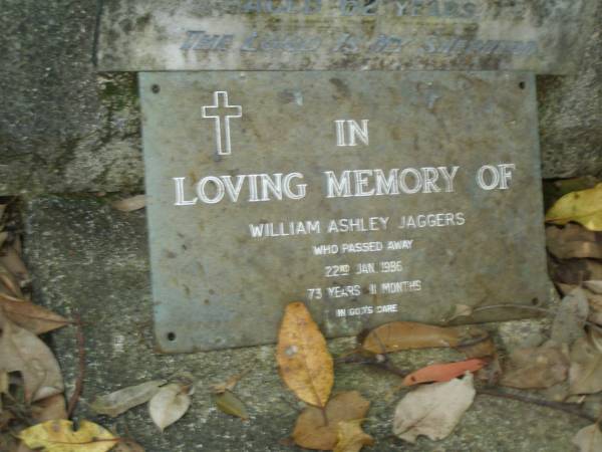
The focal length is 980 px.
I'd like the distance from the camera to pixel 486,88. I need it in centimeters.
63.9
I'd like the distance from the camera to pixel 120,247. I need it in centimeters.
61.9
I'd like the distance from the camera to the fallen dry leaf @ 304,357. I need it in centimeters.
60.1
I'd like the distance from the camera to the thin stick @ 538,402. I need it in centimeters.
62.8
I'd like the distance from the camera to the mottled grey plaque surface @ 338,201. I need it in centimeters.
61.5
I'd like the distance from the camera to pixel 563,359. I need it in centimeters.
63.5
